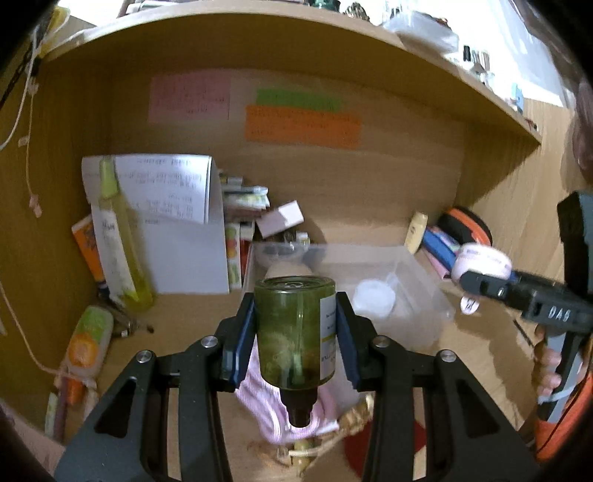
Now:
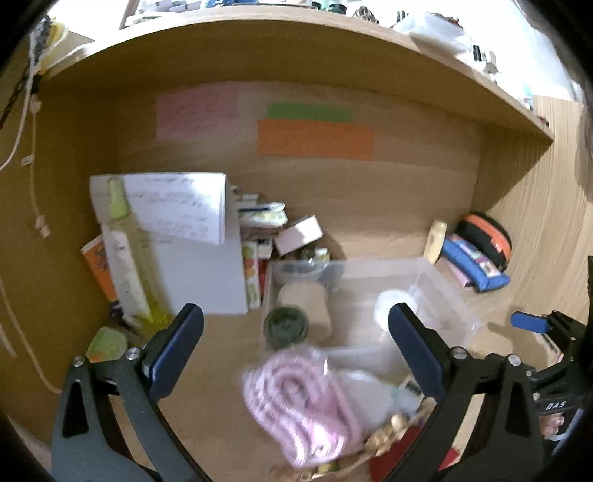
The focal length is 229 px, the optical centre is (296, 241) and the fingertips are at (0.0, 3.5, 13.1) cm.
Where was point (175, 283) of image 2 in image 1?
[160, 263]
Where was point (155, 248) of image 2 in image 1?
[143, 227]
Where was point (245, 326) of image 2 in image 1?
[227, 307]
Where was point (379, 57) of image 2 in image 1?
[367, 52]
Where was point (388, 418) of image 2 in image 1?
[361, 396]
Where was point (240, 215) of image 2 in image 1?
[224, 197]
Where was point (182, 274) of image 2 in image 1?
[168, 253]
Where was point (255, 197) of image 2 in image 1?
[240, 180]
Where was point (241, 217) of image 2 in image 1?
[225, 199]
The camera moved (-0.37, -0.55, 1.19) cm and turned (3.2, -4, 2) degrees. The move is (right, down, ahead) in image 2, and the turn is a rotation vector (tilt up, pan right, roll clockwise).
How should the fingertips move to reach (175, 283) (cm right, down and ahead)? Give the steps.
Same point in image 1: (160, 263)
Lens distortion: too large to triangulate
Estimated depth ~ 28.8 cm
Right of the camera ~ -17.1 cm
Down from the camera ~ 6.0 cm
From the fingertips = (right, down, depth) - fingertips = (-17.1, 6.0, 28.8) - (0.0, 3.5, 13.1) = (-17.1, 2.5, 15.7) cm
Would the fingertips close on that exact spot? no
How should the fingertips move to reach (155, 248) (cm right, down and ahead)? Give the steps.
Same point in image 1: (143, 227)
Lens distortion: too large to triangulate
Estimated depth ~ 26.2 cm
Right of the camera ~ -18.6 cm
Down from the camera ~ 0.9 cm
From the fingertips = (right, down, depth) - fingertips = (-18.6, 0.9, 26.2) - (0.0, 3.5, 13.1) = (-18.6, -2.6, 13.1) cm
Would the fingertips close on that exact spot? no
